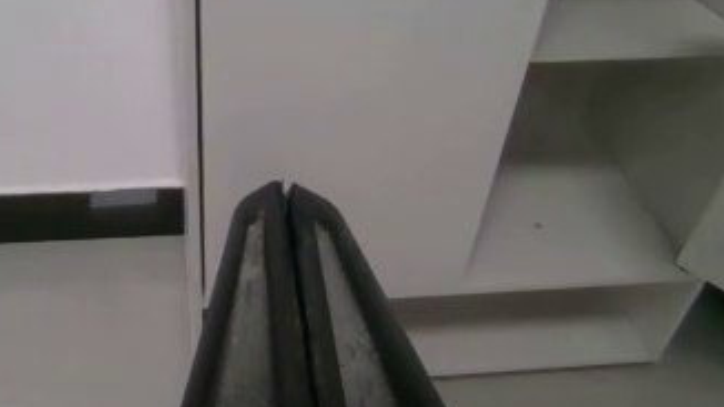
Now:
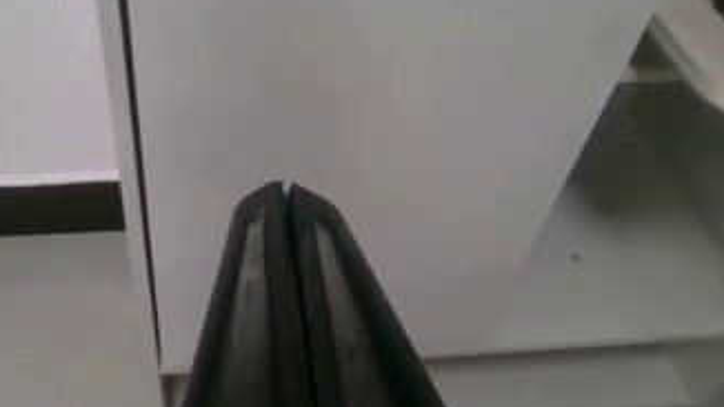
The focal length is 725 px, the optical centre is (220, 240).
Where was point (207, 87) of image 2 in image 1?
[252, 51]
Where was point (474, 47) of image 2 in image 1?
[427, 23]
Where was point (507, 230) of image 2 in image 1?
[464, 172]
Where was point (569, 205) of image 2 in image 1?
[519, 190]
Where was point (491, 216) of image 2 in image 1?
[451, 159]
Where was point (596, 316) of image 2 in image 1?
[544, 267]
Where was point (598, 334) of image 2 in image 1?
[546, 278]
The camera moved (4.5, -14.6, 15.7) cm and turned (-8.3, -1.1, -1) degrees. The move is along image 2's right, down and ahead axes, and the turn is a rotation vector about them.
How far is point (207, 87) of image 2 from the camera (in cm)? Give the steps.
In image 1: (252, 51)
Lens distortion: small
With the camera's turn undone = (252, 51) rotated by (8.3, 1.1, 1) degrees = (272, -66)
Parallax in y = -66 - 87 = -153 px
Pixels from centre = -66 - 240 = -306 px
Depth = (focal length * move down - pixels from centre * move ahead) / parallax = (725 * (-14.6) - (-306) * 15.7) / (-153) = (-10585 - (-4804.2)) / (-153) = -5780.8 / (-153) = 37.8 cm
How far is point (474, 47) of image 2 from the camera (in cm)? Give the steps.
In image 1: (427, 23)
Lens distortion: small
With the camera's turn undone = (427, 23) rotated by (8.3, 1.1, 1) degrees = (459, -95)
Parallax in y = -95 - 47 = -142 px
Pixels from centre = -95 - 240 = -335 px
Depth = (focal length * move down - pixels from centre * move ahead) / parallax = (725 * (-14.6) - (-335) * 15.7) / (-142) = (-10585 - (-5259.5)) / (-142) = -5325.5 / (-142) = 37.5 cm
